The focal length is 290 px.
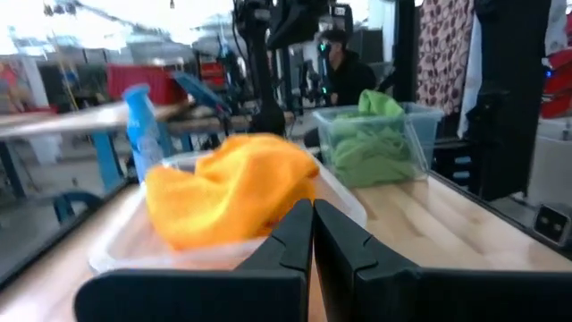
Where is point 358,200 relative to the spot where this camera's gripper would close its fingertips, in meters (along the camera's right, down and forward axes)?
(0.127, 0.053, 0.451)

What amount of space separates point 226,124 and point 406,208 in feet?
4.703

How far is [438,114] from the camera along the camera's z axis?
580 mm

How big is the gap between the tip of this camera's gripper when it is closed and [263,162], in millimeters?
145

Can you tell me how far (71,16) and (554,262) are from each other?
15.442ft

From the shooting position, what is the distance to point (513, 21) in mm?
747

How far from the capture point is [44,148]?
3976 millimetres

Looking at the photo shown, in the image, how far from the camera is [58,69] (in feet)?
11.716

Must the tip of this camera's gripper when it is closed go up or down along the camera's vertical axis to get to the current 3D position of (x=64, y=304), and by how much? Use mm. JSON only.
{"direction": "down", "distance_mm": 153}

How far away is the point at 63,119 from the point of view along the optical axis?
5.469ft

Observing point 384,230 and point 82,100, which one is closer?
point 384,230

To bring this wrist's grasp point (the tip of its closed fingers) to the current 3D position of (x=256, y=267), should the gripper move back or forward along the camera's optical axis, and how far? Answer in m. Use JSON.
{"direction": "back", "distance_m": 0.051}

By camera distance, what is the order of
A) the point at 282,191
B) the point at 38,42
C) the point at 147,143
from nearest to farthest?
1. the point at 282,191
2. the point at 147,143
3. the point at 38,42

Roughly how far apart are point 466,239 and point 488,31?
0.623m

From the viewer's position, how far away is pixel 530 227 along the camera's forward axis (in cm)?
40.4

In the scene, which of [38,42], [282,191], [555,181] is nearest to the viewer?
[282,191]

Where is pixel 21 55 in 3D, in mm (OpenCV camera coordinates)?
(-3200, -1294, 3446)

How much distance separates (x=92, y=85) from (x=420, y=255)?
174.45 inches

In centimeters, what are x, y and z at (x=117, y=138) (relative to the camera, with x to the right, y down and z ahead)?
(-97.3, -14.5, 164.0)

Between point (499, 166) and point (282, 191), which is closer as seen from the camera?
point (282, 191)

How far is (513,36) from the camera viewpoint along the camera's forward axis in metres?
0.758

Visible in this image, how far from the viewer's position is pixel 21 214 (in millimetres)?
2866

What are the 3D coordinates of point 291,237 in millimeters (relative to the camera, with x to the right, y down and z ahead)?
(1, 18, 72)

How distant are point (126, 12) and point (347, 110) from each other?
3.931m

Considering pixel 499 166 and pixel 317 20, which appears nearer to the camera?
pixel 317 20

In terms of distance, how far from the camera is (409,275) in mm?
40

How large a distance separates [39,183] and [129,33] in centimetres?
212.5
